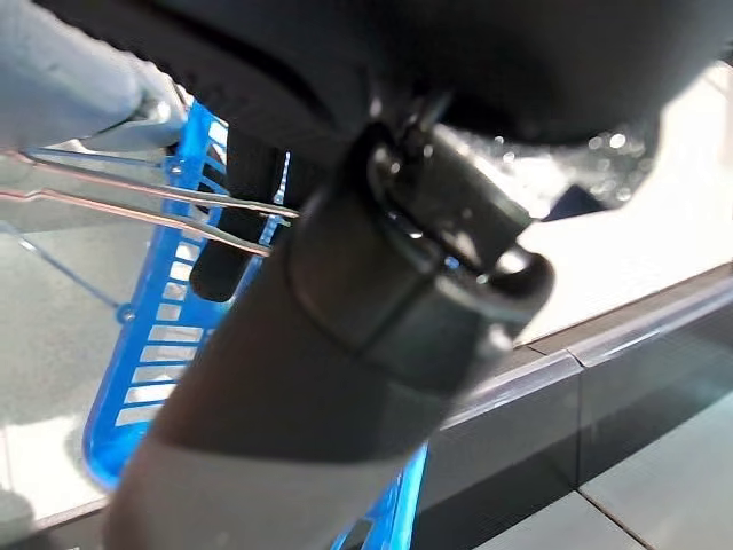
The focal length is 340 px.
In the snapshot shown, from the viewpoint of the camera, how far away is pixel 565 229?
783 millimetres

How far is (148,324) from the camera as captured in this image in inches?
10.23

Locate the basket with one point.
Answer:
[160, 345]

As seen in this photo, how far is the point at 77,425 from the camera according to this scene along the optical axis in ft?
1.556
